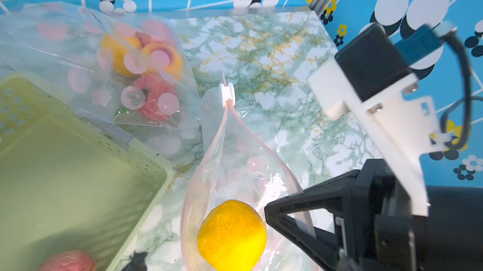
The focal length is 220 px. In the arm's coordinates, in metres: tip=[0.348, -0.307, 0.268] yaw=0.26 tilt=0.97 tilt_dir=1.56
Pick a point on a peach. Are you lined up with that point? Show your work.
Peach: at (231, 239)
Spot straight below the gripper: (172, 260)
Offset right in the picture: about 0.028 m
Offset up in the picture: about 0.016 m
Picture right, in the arm's axes = (cos(yaw), sin(yaw)) = (cos(0.26), sin(0.26)) = (0.966, 0.257)
Picture up, in the arm's axes = (-sin(yaw), cos(yaw)) = (-0.257, 0.966)
Move = offset right * picture right + offset up * picture up = 0.028 * (0.966, 0.257) + 0.016 * (-0.257, 0.966) = (0.023, 0.023) m
New position = tip + move = (0.348, -0.307) + (0.023, 0.023) = (0.371, -0.284) m
Distance to move = sqrt(0.023^2 + 0.023^2) = 0.033 m
Lined up (within 0.02 m)? 0.033 >= 0.02, so no
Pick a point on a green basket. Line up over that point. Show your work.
Green basket: at (49, 162)
Spot straight below the gripper: (172, 260)
Offset right in the picture: about -0.175 m
Offset up in the picture: about 0.112 m
Picture right, in the arm's axes = (cos(yaw), sin(yaw)) = (cos(0.26), sin(0.26)) = (0.966, 0.257)
Picture up, in the arm's axes = (-sin(yaw), cos(yaw)) = (-0.257, 0.966)
Move = offset right * picture right + offset up * picture up = -0.175 * (0.966, 0.257) + 0.112 * (-0.257, 0.966) = (-0.198, 0.063) m
New position = tip + move = (0.348, -0.307) + (-0.198, 0.063) = (0.150, -0.244) m
Distance to move = sqrt((-0.198)^2 + 0.063^2) = 0.208 m
Lined up to begin with (within 0.02 m)? 0.208 >= 0.02, so no
